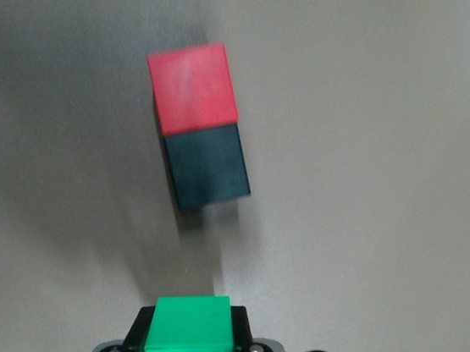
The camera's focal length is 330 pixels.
Estimate the distance from the camera to the green cube at column 189, row 347.
A. 12.0 centimetres
B. 25.0 centimetres
A.
Please work out how wide the small red cube at column 194, row 97 is.
A. 3.3 centimetres
B. 6.9 centimetres
C. 4.8 centimetres
A.
For the log: distance between the green cube at column 189, row 347 and the small red cube at column 194, row 97?
A. 10.0 centimetres
B. 7.2 centimetres
A.
